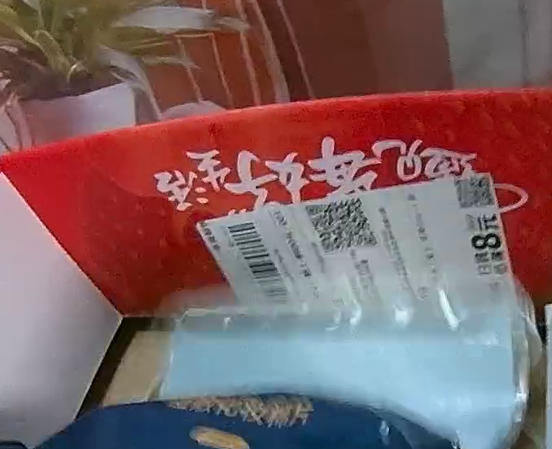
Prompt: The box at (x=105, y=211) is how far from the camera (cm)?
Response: 28.7 cm

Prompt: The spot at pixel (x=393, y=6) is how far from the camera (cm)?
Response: 40.5 cm

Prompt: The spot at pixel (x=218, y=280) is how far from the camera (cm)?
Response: 29.6 cm

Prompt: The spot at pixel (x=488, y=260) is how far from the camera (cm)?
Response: 24.3 cm

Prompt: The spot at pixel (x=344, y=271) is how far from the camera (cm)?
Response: 26.7 cm

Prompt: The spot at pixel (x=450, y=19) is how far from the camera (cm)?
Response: 39.6 cm

